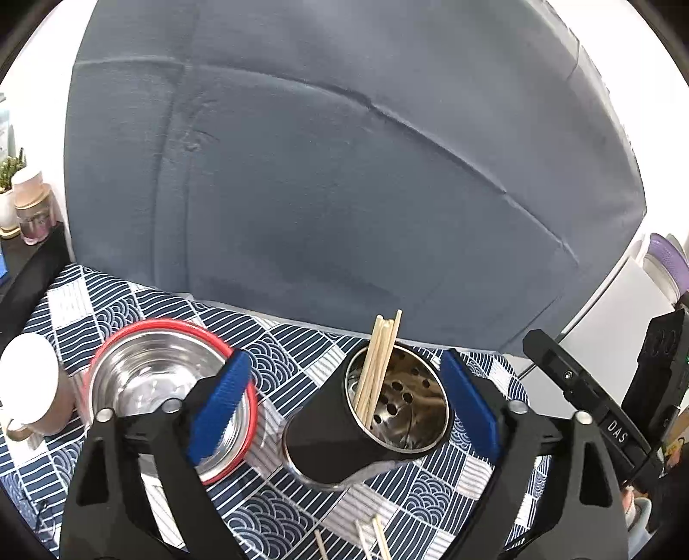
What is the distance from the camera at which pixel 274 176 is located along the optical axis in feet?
0.82

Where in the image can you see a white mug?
[30, 388]

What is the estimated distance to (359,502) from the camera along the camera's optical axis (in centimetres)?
22.9

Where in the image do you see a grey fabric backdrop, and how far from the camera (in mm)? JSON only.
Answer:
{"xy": [345, 172], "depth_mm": 257}

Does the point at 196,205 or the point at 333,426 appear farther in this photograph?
the point at 196,205

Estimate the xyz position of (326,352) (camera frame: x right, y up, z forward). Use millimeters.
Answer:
(-25, -106, 388)

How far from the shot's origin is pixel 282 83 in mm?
187

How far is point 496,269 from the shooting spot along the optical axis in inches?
14.90

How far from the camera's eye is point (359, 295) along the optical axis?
377mm

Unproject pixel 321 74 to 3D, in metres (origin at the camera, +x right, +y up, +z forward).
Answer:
(-0.020, 0.188, 0.186)

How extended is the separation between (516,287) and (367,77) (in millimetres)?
426

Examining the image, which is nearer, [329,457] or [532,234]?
[329,457]

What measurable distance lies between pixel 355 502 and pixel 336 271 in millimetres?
293

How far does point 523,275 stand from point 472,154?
266mm

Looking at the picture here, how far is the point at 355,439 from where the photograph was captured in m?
0.15

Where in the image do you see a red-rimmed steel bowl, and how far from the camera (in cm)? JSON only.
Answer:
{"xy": [155, 388], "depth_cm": 21.3}

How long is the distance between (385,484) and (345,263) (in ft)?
0.96

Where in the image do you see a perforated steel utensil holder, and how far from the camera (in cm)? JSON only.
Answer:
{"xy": [401, 414], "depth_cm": 23.7}

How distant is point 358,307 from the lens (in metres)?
0.39

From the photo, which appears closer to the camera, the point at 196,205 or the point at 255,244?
the point at 196,205

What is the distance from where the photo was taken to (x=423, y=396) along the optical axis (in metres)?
0.22
